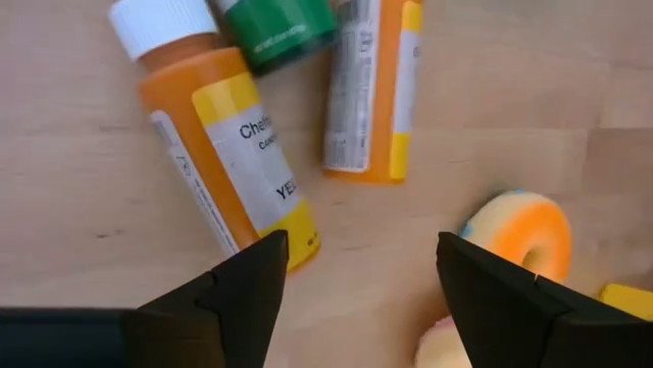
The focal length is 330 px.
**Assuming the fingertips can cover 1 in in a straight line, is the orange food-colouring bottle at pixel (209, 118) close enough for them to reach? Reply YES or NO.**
NO.

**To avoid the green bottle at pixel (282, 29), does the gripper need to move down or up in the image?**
Down.

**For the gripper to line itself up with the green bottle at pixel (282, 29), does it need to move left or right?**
Left.

